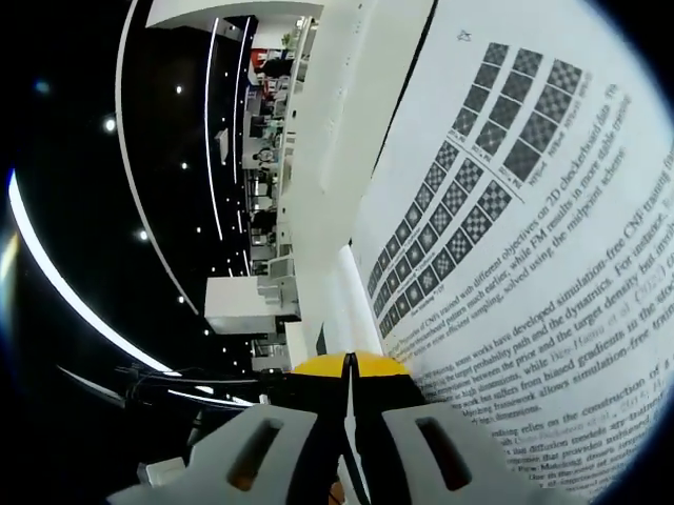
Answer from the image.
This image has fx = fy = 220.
1. Of pixel 328,87 and pixel 290,114, which is a longer way from the camera? Answer in a sentence.
Pixel 290,114 is the more distant one.
2. Of pixel 326,181 and pixel 197,108, which is a longer way from the camera? Answer in a sentence.
Pixel 197,108 is the more distant one.
3. Of pixel 182,165 and pixel 277,340, which is a longer way from the camera? Answer in a sentence.
Pixel 277,340 is the more distant one.
4. camera to pixel 183,132 distance pls
Roughly is fine. Tell me briefly.
9 ft, roughly.
